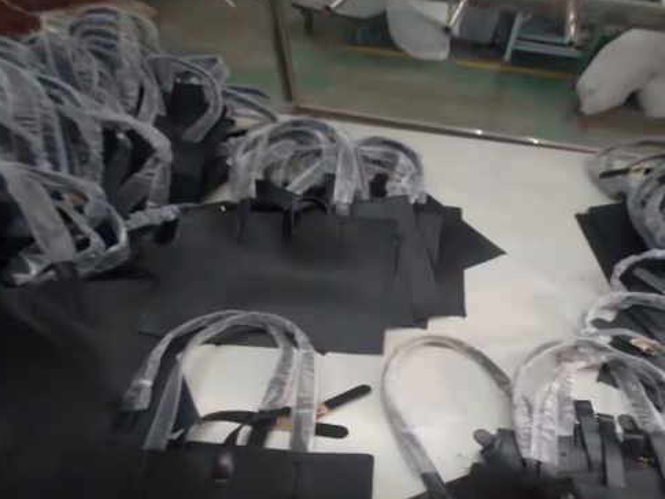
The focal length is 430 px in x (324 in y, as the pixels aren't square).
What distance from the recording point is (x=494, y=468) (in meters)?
0.418

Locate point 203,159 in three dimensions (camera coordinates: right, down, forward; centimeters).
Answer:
(-22.9, -21.1, 90.3)

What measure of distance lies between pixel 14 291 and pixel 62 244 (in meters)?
0.098

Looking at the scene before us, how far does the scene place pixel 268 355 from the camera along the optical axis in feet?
1.935

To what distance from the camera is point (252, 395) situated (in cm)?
52.6

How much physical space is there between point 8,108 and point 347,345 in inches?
21.51

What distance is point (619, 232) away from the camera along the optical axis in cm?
75.9

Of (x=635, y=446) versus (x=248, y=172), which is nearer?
(x=635, y=446)

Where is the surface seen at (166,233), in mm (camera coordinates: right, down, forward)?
(-248, -26, 731)

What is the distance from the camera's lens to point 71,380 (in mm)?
535

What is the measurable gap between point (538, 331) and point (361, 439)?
32.3 cm

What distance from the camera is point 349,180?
2.369 feet

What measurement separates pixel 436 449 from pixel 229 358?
0.317 m

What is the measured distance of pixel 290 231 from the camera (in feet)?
2.312

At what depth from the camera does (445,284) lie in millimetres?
655

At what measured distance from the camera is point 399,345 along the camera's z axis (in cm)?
55.6

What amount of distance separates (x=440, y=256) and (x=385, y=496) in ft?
1.517

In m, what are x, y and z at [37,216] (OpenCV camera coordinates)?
(-0.329, -0.043, 0.573)

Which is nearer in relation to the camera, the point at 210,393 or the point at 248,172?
the point at 210,393

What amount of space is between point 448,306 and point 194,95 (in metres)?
0.737

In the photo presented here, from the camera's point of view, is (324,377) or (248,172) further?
(248,172)
